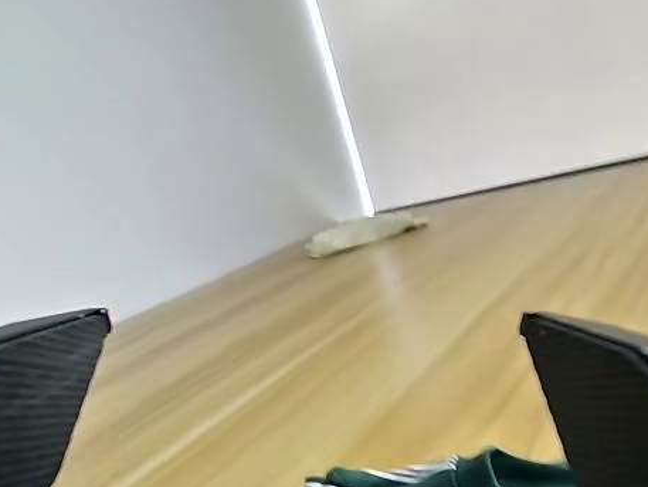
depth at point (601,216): 527 millimeters.
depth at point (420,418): 259 millimeters.
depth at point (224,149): 823 millimeters.
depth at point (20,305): 588 millimeters.
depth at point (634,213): 504 millimeters.
